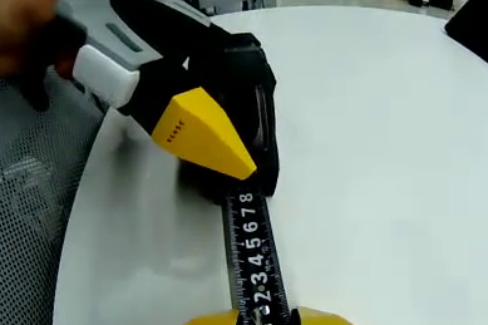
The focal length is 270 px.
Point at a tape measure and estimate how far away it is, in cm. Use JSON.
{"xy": [256, 285], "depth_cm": 12.1}
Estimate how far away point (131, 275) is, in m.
0.139
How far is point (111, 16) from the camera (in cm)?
10.2
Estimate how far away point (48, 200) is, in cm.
17.2
